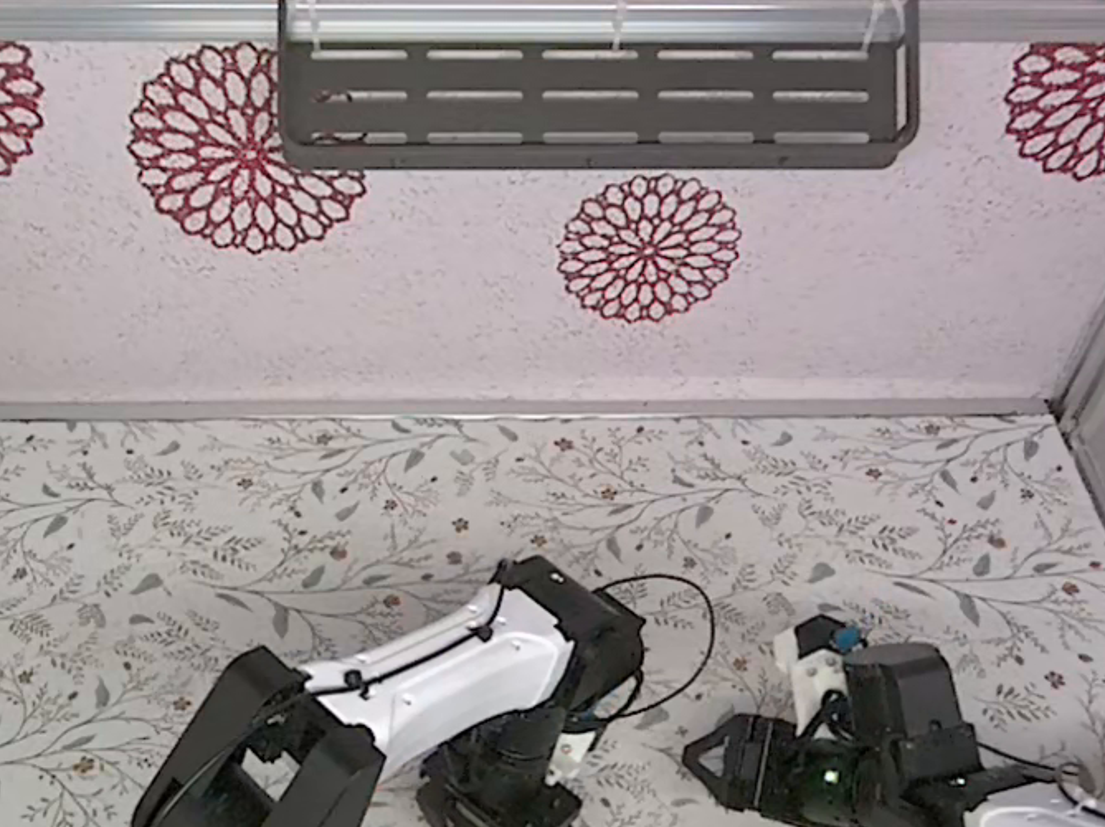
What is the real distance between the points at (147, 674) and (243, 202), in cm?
42.8
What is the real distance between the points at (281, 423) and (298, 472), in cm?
6.7
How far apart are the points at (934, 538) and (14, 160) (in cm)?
89.4
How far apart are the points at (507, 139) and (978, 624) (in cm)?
58.7
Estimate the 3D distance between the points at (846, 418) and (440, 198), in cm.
47.3
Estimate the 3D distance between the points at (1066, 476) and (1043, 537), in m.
0.095
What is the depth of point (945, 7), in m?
0.939
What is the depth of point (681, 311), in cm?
120.5
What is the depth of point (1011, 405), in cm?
127.1
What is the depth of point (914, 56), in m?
0.928
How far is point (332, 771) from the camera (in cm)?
56.7
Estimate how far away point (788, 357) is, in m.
1.255
